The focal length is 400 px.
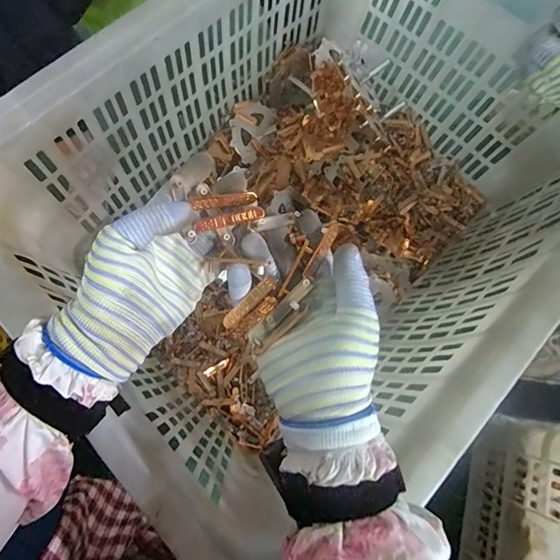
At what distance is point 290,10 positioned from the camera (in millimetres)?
665

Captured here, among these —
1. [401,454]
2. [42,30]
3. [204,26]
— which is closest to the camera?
[401,454]

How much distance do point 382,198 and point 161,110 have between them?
47.5cm

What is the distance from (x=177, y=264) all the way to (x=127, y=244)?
0.055m

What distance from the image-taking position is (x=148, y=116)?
597mm

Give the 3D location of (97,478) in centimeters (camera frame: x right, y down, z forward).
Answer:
(-21.5, 22.7, 48.3)

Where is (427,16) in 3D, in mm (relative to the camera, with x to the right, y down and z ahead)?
(255, -461, 676)

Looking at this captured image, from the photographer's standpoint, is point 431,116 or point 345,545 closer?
point 345,545

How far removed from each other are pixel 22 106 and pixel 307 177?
0.531 m

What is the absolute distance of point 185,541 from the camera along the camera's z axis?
1.141 feet

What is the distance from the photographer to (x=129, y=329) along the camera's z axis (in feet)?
0.919

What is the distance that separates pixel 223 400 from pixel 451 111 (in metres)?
0.697

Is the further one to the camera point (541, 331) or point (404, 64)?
point (404, 64)

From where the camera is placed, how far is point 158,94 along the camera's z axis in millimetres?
578

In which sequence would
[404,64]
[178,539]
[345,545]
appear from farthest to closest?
[404,64] → [178,539] → [345,545]

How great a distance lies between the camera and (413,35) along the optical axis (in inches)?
28.34

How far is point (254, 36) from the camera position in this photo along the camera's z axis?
64.9 cm

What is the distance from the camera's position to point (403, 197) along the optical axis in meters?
0.853

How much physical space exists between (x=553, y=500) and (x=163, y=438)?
51.7 cm

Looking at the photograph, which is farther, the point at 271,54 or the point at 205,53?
the point at 271,54

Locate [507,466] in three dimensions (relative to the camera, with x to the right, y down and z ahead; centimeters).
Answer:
(34.4, 27.8, 70.4)

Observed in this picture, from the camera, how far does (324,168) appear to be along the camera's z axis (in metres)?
0.847

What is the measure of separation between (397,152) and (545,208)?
1.024 feet
